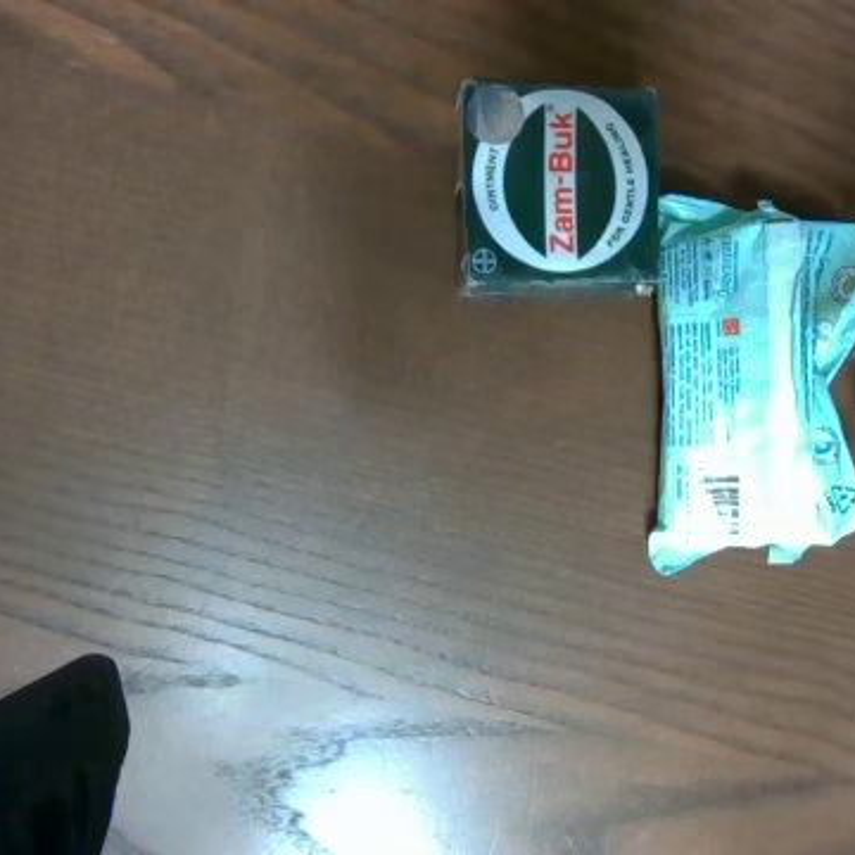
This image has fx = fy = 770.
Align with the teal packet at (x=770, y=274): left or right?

right

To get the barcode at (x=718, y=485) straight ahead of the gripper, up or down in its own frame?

down

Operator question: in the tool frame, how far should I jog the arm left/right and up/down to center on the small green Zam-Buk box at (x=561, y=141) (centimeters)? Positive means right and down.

[2.0, -4.7]

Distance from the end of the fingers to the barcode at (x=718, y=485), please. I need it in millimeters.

163

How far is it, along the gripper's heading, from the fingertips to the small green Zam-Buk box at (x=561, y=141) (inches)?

7.2

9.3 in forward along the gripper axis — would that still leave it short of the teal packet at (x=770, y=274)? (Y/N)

N

